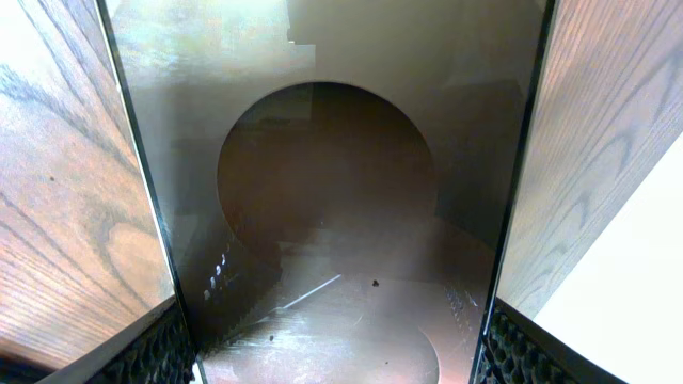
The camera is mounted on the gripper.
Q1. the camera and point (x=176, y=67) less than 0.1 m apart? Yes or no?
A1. yes

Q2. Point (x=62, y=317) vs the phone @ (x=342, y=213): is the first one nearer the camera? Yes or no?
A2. no

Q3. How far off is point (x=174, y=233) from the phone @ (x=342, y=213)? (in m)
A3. Estimated: 0.041 m.

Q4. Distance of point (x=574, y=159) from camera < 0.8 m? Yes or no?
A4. yes

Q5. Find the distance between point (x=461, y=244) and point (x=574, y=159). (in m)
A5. I get 0.371 m.

